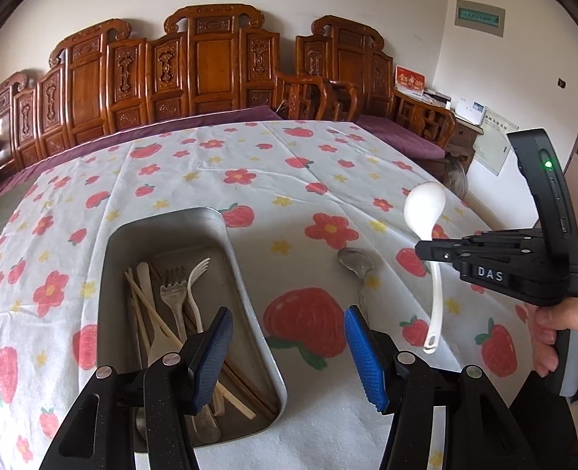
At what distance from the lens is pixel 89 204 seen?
31.5 centimetres

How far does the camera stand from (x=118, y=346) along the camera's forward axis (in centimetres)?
14.7

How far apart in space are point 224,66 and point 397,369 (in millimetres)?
1358

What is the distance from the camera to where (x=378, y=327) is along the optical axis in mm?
215

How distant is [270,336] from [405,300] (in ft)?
0.499

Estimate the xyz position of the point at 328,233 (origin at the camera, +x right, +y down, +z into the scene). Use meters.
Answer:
(0.050, -0.003, 0.310)

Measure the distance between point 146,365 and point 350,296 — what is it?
0.681ft

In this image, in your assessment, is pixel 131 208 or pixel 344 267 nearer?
pixel 344 267

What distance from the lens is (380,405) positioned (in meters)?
0.062

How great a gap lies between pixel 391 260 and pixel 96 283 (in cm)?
35.6

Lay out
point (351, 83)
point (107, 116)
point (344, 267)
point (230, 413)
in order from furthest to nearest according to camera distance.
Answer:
point (107, 116), point (351, 83), point (344, 267), point (230, 413)

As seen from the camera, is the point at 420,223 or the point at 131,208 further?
the point at 131,208

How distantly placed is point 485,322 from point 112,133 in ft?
4.871

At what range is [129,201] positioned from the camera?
12.82 inches

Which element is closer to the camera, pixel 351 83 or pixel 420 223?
pixel 420 223

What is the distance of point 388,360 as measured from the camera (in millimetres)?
74

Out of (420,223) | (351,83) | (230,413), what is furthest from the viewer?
(351,83)

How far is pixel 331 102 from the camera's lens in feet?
2.453

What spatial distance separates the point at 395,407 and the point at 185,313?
0.622 feet

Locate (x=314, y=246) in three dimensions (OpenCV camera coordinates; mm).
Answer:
(31, 14, 289)

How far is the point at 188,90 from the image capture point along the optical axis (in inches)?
39.27

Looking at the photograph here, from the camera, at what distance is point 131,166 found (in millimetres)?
412

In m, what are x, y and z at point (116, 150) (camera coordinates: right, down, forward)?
(-0.437, -0.224, 0.482)
